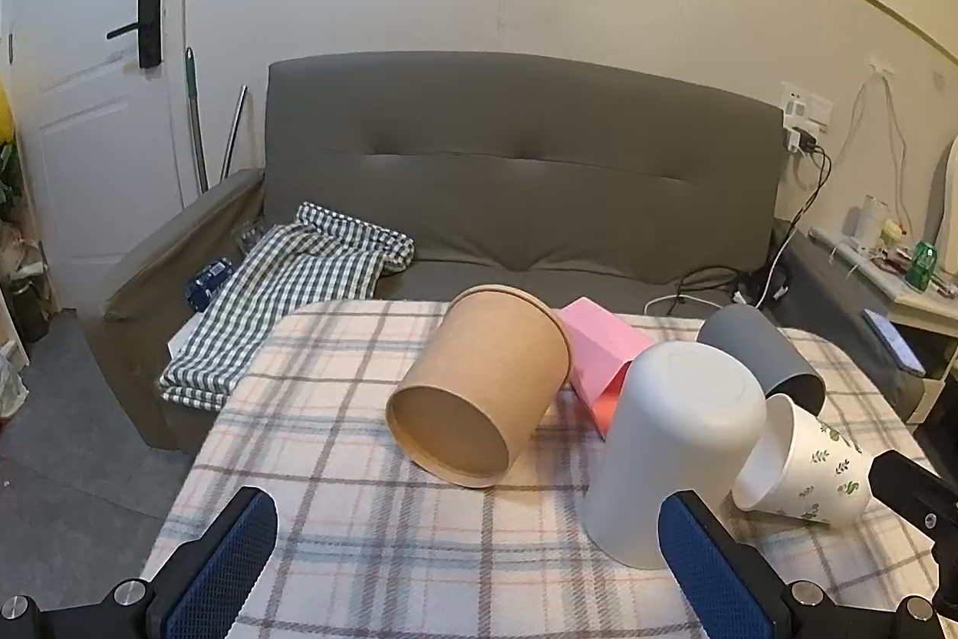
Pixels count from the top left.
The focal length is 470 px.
Question: The kraft cup at x=493, y=365 — how wide is it in reality?
Answer: Around 7.0 centimeters across.

Question: what length is the kraft cup at x=493, y=365
Answer: It measures roughly 11.6 centimeters.

Question: How far is the kraft cup at x=493, y=365 from me, looking through this camera?
Answer: Maybe 23.3 centimeters.

Question: The plain white cup at x=689, y=414 is how far from the kraft cup at x=493, y=365?
Answer: It comes to 9.9 centimeters.

